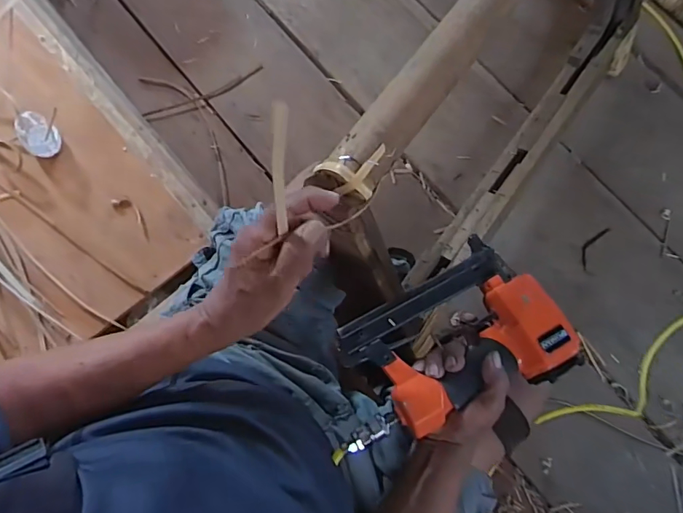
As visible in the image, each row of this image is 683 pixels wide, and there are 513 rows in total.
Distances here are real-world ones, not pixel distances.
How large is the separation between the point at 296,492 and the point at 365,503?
0.546 feet

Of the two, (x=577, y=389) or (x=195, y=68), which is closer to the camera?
(x=577, y=389)

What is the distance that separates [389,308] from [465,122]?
2.509 feet

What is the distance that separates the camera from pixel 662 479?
0.980 metres

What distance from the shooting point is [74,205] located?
27.63 inches

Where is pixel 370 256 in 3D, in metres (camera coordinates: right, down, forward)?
(0.035, 0.000, 0.573)

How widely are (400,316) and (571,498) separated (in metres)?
0.745

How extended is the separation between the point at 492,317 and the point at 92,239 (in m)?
0.560

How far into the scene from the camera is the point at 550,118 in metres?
0.970

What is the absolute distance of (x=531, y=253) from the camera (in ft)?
3.707

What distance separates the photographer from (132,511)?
0.235 m

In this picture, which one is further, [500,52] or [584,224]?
[500,52]

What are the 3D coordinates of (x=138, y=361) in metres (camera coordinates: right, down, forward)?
(-0.154, 0.079, 0.362)

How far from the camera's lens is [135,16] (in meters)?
1.181

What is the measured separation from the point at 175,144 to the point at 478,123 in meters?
0.706

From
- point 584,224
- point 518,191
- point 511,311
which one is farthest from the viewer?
point 584,224

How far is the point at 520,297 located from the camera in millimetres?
485

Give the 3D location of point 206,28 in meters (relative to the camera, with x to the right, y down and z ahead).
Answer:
(-0.330, -0.558, 1.166)

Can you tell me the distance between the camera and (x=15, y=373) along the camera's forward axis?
1.119 ft

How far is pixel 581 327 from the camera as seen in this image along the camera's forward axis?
3.467 ft

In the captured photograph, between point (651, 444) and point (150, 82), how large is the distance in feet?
4.510

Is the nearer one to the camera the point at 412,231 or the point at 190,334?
the point at 190,334

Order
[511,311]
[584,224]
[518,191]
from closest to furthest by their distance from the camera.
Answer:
[511,311], [518,191], [584,224]
